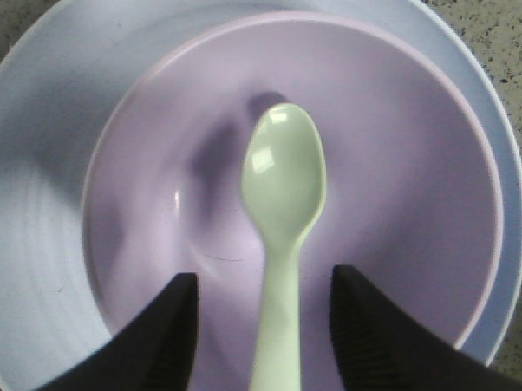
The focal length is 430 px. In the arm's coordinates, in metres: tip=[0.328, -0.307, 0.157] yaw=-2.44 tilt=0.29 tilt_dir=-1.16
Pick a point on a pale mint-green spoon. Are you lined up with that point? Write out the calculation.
Pale mint-green spoon: at (284, 166)
Spot straight below the gripper: (255, 266)
Offset right in the picture ≈ 0.013 m
Offset up in the picture ≈ 0.034 m
Picture right, in the arm's axes = (cos(yaw), sin(yaw)) = (cos(-2.44), sin(-2.44)) = (-0.764, -0.645)
Picture up, in the arm's axes = (-sin(yaw), cos(yaw)) = (0.645, -0.764)
Move = offset right × picture right + offset up × picture up = 0.013 × (-0.764, -0.645) + 0.034 × (0.645, -0.764) = (0.012, -0.034) m
New position = tip + move = (0.328, -0.307) + (0.012, -0.034) = (0.340, -0.341) m
Distance to move = √(0.012² + (-0.034)²) = 0.036 m
Lined up (within 0.02 m)? 0.036 ≥ 0.02, so no
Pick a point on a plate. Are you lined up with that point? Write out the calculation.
Plate: at (412, 214)
Spot straight below the gripper: (255, 266)
Offset right in the picture ≈ 0.062 m
Offset up in the picture ≈ 0.017 m
Picture right, in the arm's axes = (cos(yaw), sin(yaw)) = (cos(-2.44), sin(-2.44)) = (-0.764, -0.645)
Picture up, in the arm's axes = (-sin(yaw), cos(yaw)) = (0.645, -0.764)
Move = offset right × picture right + offset up × picture up = 0.062 × (-0.764, -0.645) + 0.017 × (0.645, -0.764) = (-0.036, -0.053) m
New position = tip + move = (0.328, -0.307) + (-0.036, -0.053) = (0.292, -0.360) m
Distance to move = √((-0.036)² + (-0.053)²) = 0.064 m
Lined up (within 0.02 m)? 0.064 ≥ 0.02, so no
